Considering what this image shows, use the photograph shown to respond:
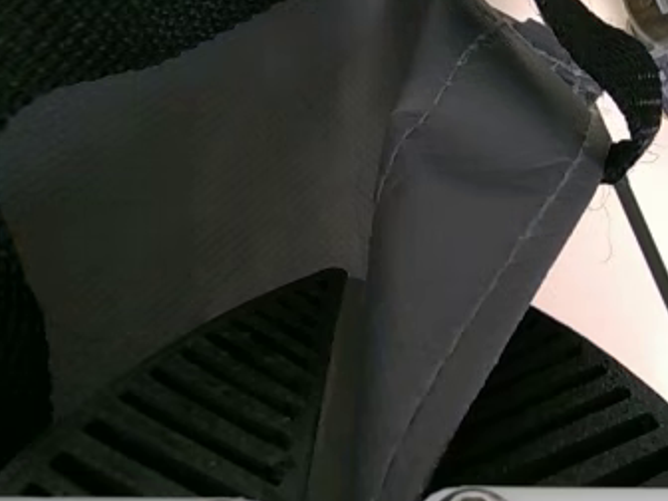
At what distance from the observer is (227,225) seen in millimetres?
328

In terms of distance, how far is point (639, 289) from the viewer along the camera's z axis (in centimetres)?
50.6

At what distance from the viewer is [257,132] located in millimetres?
350

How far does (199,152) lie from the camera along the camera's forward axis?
1.097 feet
